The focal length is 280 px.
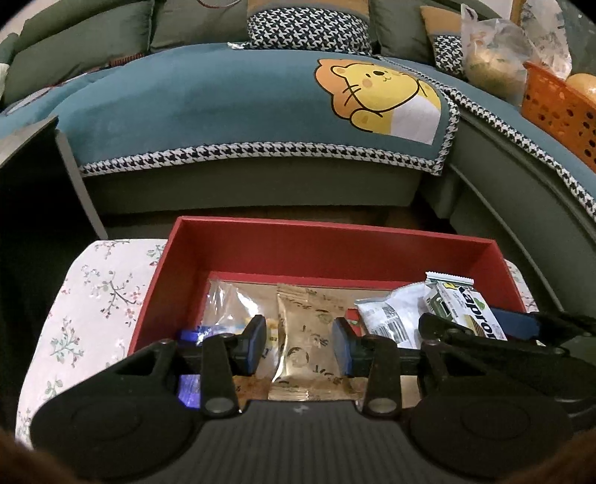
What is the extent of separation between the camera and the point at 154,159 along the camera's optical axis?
36.7cm

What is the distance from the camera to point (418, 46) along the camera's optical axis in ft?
2.179

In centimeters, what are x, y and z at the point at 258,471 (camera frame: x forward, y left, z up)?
(3.9, 0.8, -3.9)

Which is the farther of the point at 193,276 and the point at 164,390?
the point at 193,276

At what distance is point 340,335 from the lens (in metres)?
0.119

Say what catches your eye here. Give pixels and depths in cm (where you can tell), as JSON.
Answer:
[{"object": "gold packet", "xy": [306, 335]}, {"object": "teal-covered sofa", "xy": [224, 112], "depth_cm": 36.0}, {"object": "floral tablecloth", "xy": [93, 298], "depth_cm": 22.3}]

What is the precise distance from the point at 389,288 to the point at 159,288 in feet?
0.649

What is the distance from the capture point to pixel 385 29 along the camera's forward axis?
66.4 cm

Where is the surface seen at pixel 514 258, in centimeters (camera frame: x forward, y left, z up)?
(36.3, -36.0, -0.1)

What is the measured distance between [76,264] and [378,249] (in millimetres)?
329

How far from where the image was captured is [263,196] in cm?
50.5

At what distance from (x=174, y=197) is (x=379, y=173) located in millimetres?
389

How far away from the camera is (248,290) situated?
0.245 m

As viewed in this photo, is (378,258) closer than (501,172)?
Yes

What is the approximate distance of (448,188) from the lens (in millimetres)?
531

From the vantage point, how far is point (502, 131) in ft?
1.096

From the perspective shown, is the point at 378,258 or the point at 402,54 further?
the point at 402,54

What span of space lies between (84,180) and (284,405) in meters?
0.537
